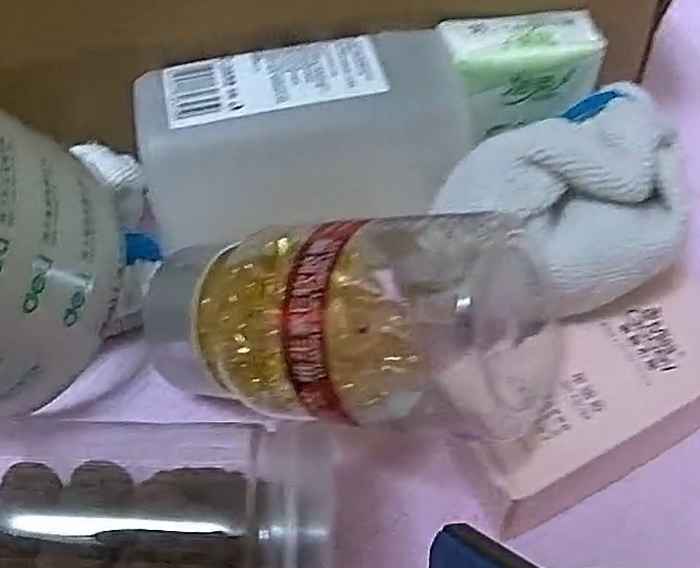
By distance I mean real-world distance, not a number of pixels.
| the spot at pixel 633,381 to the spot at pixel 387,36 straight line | 0.107 m |
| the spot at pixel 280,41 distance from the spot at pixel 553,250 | 0.090 m |
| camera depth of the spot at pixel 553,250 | 0.182 m |
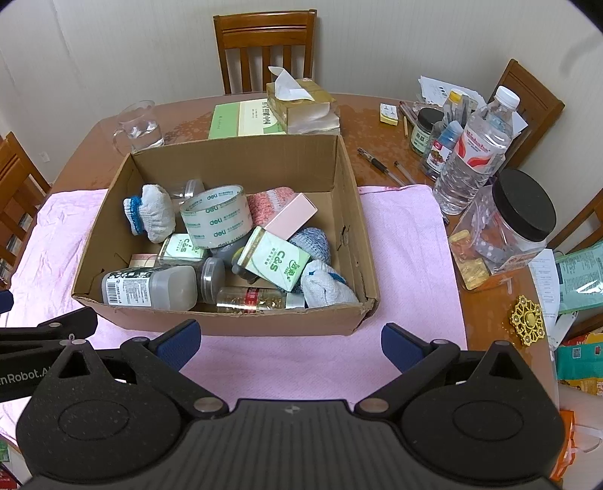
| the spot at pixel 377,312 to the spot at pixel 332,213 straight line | 0.152 m |
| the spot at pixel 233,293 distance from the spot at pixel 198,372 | 0.100 m |
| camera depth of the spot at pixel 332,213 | 0.387 m |
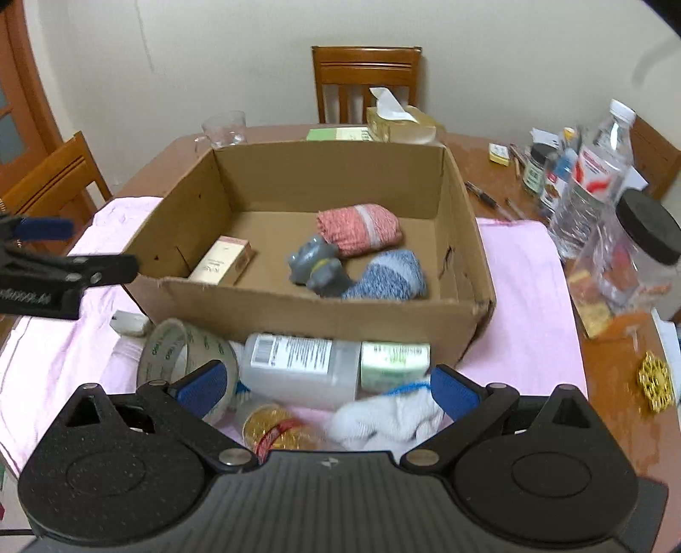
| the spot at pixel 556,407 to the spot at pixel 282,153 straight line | 0.359 m |
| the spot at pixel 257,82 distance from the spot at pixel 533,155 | 1.077 m |
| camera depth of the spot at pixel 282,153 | 0.345 m |
